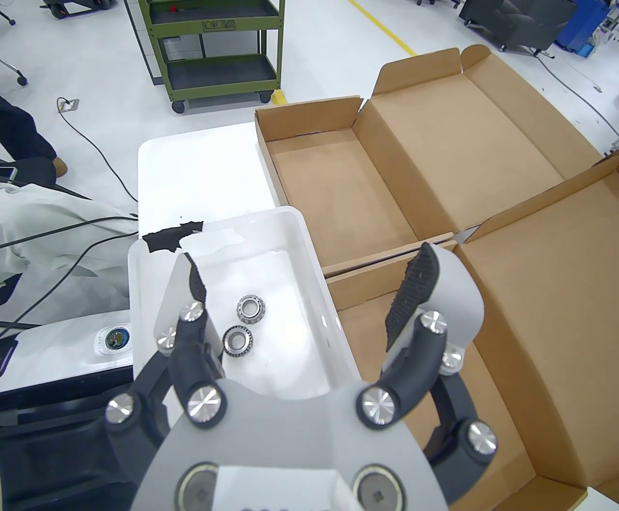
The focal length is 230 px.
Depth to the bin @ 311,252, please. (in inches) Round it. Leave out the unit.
10
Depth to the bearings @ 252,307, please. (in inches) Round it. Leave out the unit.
12
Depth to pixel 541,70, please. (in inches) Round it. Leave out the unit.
77
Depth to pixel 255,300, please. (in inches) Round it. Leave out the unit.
12
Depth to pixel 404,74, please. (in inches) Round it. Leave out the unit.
16
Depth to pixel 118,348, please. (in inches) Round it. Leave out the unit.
19
